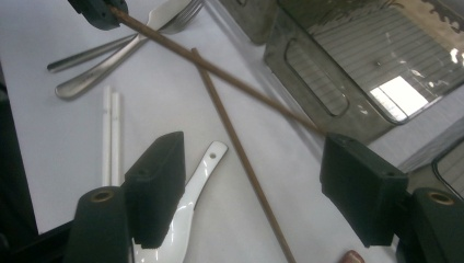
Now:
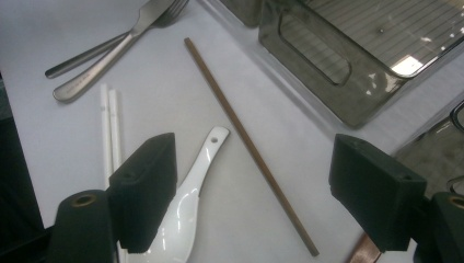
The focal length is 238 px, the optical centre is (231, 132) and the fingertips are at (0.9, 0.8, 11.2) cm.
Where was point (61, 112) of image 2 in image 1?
[62, 109]
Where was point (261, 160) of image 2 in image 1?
[255, 179]
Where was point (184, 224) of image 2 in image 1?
[177, 236]
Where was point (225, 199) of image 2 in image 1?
[218, 214]
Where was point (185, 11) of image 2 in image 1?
[194, 19]
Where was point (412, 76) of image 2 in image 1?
[402, 121]
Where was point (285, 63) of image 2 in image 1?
[286, 84]
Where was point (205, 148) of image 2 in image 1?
[203, 162]
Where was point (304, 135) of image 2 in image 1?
[297, 158]
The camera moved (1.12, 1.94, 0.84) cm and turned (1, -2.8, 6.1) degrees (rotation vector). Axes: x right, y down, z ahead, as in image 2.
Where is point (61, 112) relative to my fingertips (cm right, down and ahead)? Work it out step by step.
In image 1: (62, 109)
Lens distortion: small
Without the rotation = (62, 109) rotated by (-1, 2.8, -6.1) degrees = (78, 131)
Disparity in y = 131 - 112 = 19 px
Pixels from centre = 131 - 132 = -1 px
Depth = (focal length × move down - pixels from centre × move ahead) / disparity = (238 × 1.94 - (-1) × 0.84) / 19 = (461.72 - (-0.84)) / 19 = 462.56 / 19 = 24.3 cm
Right of the camera = (x - centre x) × depth / focal length = (61 - 231) × 24.3 / 238 = -17.4 cm
Down from the camera = (y - centre y) × depth / focal length = (112 - 132) × 24.3 / 238 = -2.0 cm
From the fingertips = (right, down, depth) - fingertips = (-17.4, -2.0, 24.3) - (0.9, 0.8, 11.2) = (-18.3, -2.8, 13.1) cm
Would closing now pinch that exact spot? no
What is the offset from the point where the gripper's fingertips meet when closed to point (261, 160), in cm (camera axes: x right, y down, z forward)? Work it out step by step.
In image 1: (255, 179)
Lens distortion: small
Without the rotation = (255, 179) rotated by (-1, 2.8, -6.1) degrees = (272, 180)
Disparity in y = 180 - 160 = 20 px
Pixels from centre = 180 - 132 = 48 px
Depth = (focal length × move down - pixels from centre × move ahead) / disparity = (238 × 1.94 - 48 × 0.84) / 20 = (461.72 - 40.32) / 20 = 421.4 / 20 = 21.1 cm
Right of the camera = (x - centre x) × depth / focal length = (261 - 231) × 21.1 / 238 = 2.7 cm
Down from the camera = (y - centre y) × depth / focal length = (160 - 132) × 21.1 / 238 = 2.5 cm
From the fingertips = (right, down, depth) - fingertips = (2.7, 2.5, 21.1) - (0.9, 0.8, 11.2) = (1.8, 1.7, 9.9) cm
Would closing now pinch that exact spot? no
